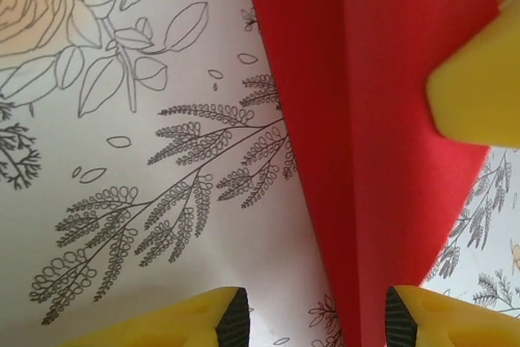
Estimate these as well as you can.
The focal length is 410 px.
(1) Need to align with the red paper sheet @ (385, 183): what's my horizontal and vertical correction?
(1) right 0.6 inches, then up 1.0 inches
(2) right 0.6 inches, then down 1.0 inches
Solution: 1
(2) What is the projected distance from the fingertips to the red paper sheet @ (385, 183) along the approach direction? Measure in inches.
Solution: 0.4 inches
